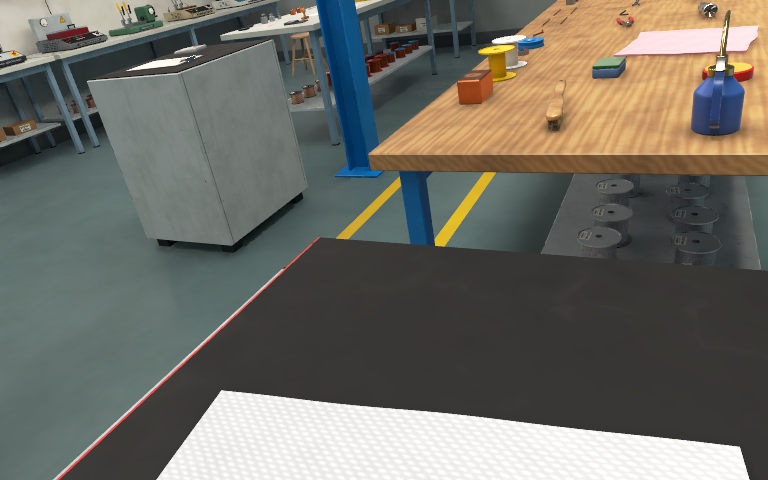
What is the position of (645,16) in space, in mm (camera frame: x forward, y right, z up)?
(2141, 968, 828)

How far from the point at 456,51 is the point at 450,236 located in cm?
429.5

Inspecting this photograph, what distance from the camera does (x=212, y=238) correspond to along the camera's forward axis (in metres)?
2.855

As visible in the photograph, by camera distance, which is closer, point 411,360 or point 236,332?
point 411,360

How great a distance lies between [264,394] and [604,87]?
119.6 centimetres

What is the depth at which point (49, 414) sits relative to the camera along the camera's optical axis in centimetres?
198.2

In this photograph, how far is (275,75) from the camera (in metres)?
3.037

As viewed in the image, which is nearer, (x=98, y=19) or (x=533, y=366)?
(x=533, y=366)

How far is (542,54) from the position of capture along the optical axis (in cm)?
183.7

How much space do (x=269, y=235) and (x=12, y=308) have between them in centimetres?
124.2

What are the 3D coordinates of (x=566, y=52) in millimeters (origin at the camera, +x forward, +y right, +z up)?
(1807, 570, 586)

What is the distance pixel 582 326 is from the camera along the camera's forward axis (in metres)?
0.528

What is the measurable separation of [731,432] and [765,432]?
0.021m

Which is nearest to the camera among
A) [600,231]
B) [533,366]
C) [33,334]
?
[533,366]

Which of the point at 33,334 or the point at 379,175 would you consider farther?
the point at 379,175

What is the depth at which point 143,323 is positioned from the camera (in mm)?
2420

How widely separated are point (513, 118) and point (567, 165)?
0.881ft

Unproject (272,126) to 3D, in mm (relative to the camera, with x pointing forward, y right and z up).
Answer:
(3043, -587, 597)

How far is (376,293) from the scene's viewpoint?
0.635 m

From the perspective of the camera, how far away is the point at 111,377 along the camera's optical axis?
6.941 ft

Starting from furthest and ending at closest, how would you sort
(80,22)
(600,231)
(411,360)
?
(80,22) → (600,231) → (411,360)

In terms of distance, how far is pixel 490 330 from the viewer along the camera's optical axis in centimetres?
54.4

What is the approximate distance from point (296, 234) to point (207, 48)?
110.5cm
